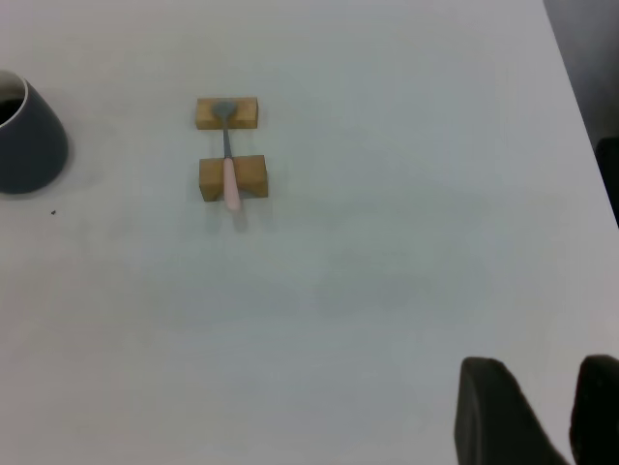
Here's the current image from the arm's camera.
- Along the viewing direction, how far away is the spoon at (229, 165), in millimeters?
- About 542 millimeters.
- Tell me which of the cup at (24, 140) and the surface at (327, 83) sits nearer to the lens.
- The cup at (24, 140).
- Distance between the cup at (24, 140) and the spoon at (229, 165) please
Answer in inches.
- About 7.1 inches.
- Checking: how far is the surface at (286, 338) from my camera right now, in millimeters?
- About 493 millimeters.
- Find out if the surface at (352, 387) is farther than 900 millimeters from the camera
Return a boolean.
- False
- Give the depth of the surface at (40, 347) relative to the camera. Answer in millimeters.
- About 490 millimeters.
